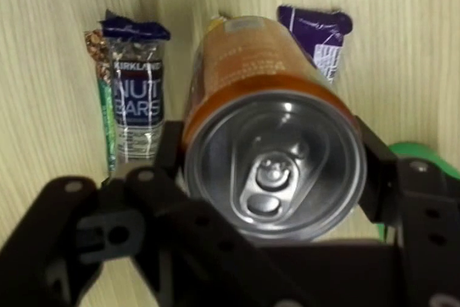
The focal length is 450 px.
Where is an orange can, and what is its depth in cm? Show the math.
Pixel: (275, 158)
Edge pixels: (184, 129), (357, 129)
Span in the image = 357 − 184 = 173 px
Real span ≈ 5.2 cm
Distance = focal length × real span ÷ span in the image = 450 × 5.2 ÷ 173 = 13.5 cm
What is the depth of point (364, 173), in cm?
13.5
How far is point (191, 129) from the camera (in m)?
0.143
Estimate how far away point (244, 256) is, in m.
0.084
